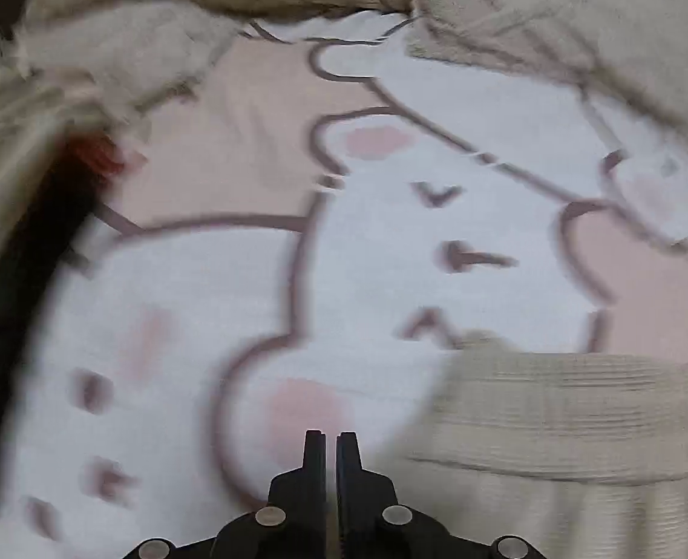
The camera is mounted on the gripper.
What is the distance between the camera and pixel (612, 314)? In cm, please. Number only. 19.4
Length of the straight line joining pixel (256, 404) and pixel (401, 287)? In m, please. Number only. 0.100
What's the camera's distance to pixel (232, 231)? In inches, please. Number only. 9.2
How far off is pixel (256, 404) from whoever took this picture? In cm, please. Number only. 17.7
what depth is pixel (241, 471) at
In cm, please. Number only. 16.0
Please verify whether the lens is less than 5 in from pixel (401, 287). Nope
